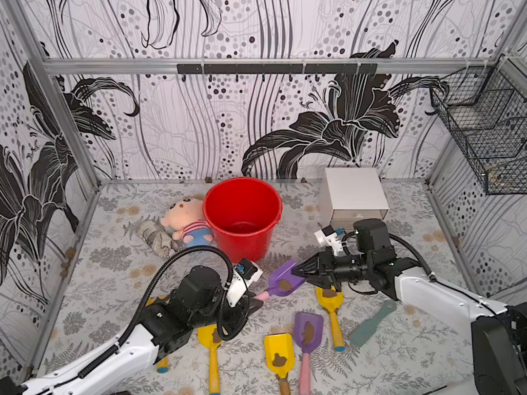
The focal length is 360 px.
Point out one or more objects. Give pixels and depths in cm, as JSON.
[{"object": "yellow trowel wooden handle", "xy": [279, 349], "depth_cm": 85.9}, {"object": "yellow trowel", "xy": [332, 304], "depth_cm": 94.1}]
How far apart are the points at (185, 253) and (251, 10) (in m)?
0.615
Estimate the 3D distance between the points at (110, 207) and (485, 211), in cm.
113.5
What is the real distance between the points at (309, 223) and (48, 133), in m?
0.804
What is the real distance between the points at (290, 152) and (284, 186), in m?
0.116
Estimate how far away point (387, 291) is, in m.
0.671
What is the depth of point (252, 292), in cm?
78.9
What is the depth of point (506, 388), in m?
0.439
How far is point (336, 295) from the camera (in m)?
0.951
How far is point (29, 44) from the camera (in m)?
0.867
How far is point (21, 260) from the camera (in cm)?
88.5
